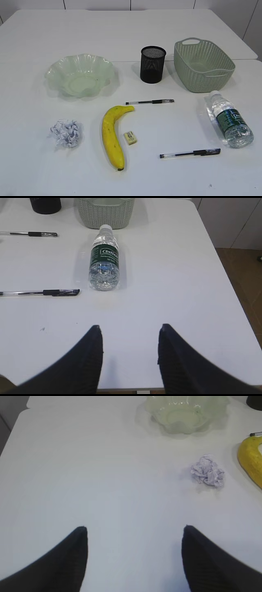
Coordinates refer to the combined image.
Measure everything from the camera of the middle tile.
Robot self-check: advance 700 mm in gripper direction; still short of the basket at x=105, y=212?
no
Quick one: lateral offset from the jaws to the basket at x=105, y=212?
Maybe 5.1 cm to the left.
